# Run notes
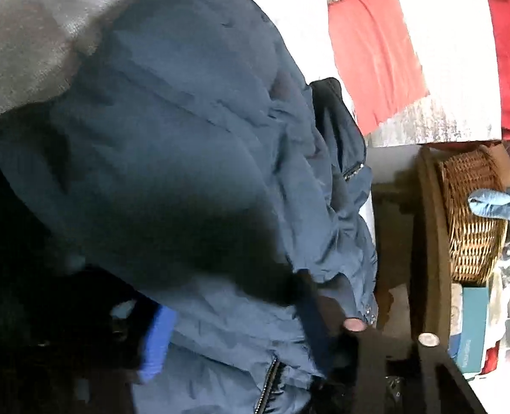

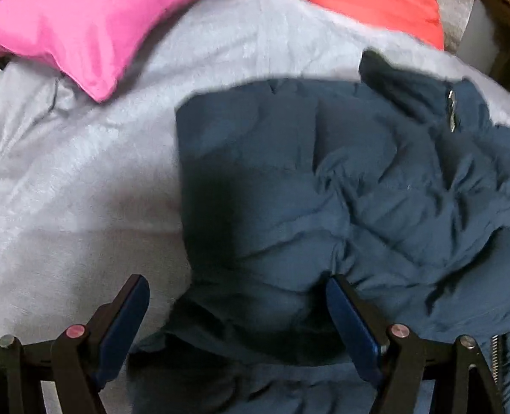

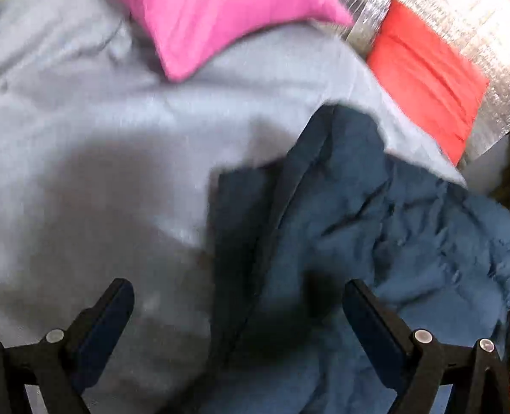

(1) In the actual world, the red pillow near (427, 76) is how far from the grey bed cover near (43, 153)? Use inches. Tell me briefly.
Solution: approx 31.4 inches
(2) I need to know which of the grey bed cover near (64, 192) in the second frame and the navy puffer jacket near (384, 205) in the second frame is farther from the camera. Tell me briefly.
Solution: The grey bed cover, I'd say.
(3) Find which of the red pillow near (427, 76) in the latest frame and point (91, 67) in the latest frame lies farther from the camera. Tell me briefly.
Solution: It's the red pillow near (427, 76) in the latest frame.
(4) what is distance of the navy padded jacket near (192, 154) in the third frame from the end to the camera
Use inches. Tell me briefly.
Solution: Estimated at 3.4 inches.
